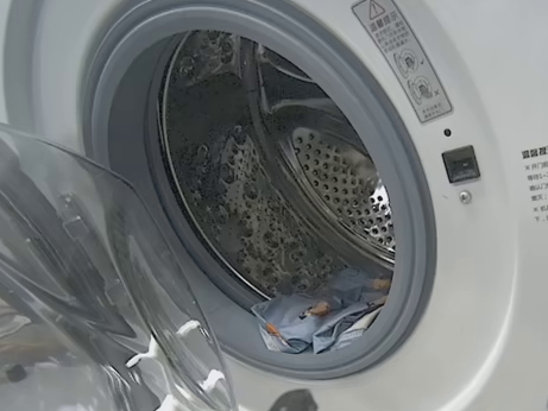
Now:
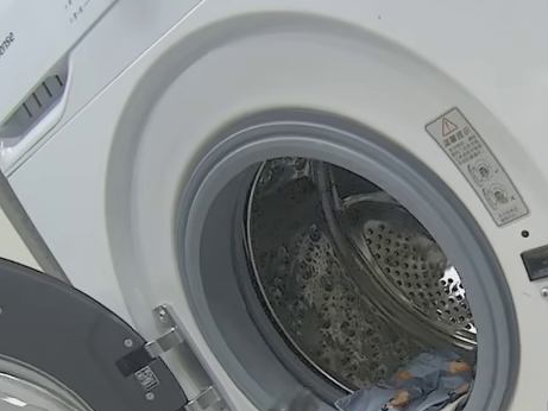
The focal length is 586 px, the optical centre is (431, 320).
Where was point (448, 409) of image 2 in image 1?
[366, 319]
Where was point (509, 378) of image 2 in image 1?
[424, 284]
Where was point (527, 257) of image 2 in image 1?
[448, 157]
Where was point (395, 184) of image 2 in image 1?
[319, 69]
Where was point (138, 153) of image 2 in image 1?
[41, 17]
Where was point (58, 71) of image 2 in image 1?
out of view
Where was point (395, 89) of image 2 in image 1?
out of view
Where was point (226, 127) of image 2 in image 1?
out of view
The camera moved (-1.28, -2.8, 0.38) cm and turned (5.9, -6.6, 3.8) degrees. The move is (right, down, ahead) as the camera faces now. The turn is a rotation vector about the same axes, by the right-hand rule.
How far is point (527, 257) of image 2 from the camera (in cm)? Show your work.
Match in image 1: (448, 157)
Lens distortion: small
Without the rotation = (448, 157) rotated by (-5.9, 6.6, -3.8) degrees = (506, 216)
Parallax in y = 216 - 257 = -41 px
Pixels from centre = 216 - 320 = -104 px
Depth = (focal length * move down - pixels from centre * move ahead) / parallax = (586 * (-2.8) - (-104) * 0.38) / (-41) = (-1640.8 - (-39.52)) / (-41) = -1601.28 / (-41) = 39.1 cm
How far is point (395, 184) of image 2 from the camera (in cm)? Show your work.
Match in image 1: (319, 69)
Lens distortion: small
Without the rotation = (319, 69) rotated by (-5.9, 6.6, -3.8) degrees = (377, 146)
Parallax in y = 146 - 184 = -38 px
Pixels from centre = 146 - 320 = -174 px
Depth = (focal length * move down - pixels from centre * move ahead) / parallax = (586 * (-2.8) - (-174) * 0.38) / (-38) = (-1640.8 - (-66.12)) / (-38) = -1574.68 / (-38) = 41.4 cm
